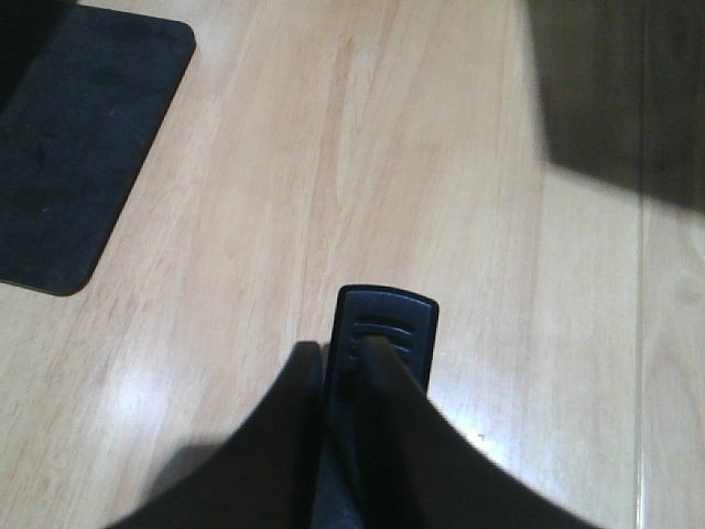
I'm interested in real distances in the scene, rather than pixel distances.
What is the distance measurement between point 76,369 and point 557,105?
25.6cm

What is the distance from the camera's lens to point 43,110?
0.28 meters

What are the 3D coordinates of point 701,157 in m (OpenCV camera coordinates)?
(0.172, -0.041, 0.261)

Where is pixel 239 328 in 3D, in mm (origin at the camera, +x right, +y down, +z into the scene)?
(-43, 38, 240)

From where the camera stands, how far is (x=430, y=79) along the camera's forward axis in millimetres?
287

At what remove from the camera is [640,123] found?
0.27 meters

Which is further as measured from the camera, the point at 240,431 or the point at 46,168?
the point at 46,168

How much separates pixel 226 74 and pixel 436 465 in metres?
0.26

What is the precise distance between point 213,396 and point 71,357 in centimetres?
6.3

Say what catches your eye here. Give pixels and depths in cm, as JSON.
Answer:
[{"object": "stapler", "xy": [386, 324], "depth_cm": 16.2}]

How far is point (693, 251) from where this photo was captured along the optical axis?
24.5cm

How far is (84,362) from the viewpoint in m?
0.23

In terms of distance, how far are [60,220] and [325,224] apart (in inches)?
4.74

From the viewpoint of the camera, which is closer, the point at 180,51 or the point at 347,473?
the point at 347,473

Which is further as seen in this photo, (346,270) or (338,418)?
(346,270)

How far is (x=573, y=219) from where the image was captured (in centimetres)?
25.3

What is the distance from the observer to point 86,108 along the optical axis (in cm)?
27.7

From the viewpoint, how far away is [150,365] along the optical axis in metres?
0.24
